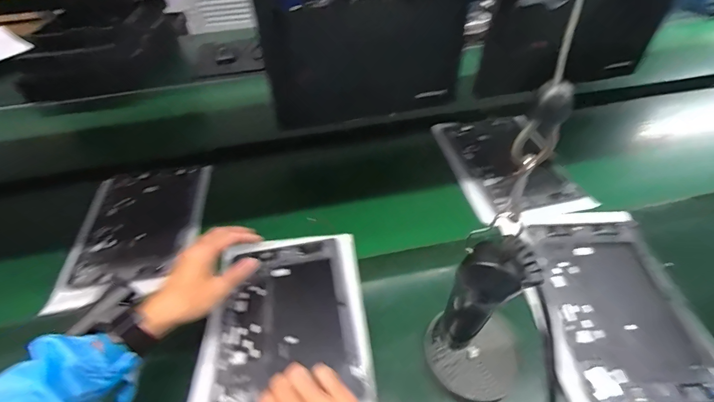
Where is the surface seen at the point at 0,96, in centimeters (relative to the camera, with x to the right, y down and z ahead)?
(-97.3, -28.6, 99.9)

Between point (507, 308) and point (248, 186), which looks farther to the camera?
point (248, 186)

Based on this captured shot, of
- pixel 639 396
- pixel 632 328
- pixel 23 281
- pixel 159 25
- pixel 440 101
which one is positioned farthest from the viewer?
pixel 159 25

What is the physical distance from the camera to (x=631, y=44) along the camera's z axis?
75.0 cm

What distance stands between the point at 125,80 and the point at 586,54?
1.147m

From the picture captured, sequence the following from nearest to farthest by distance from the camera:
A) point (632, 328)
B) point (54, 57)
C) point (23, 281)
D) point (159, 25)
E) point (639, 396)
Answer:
point (639, 396), point (632, 328), point (23, 281), point (54, 57), point (159, 25)

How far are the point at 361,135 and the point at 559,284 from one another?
477 mm

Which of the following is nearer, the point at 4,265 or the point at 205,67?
the point at 4,265

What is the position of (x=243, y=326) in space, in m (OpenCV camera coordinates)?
(-0.148, 0.164, 0.477)

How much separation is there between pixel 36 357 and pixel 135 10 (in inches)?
37.81

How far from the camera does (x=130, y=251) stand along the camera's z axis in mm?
602

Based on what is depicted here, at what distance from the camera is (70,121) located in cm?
89.8

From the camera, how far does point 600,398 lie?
42.0 centimetres

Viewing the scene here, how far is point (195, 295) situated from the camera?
420 millimetres

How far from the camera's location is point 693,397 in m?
0.415

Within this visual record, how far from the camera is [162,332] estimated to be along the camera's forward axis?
391 millimetres

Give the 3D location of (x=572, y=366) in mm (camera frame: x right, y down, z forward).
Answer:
(262, 202, 445)

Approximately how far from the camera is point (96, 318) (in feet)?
1.313

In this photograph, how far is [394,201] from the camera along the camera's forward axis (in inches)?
24.89

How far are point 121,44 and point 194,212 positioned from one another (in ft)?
1.863

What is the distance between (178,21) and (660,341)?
5.284 ft

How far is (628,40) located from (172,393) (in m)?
1.010

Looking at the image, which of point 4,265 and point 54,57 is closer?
point 4,265
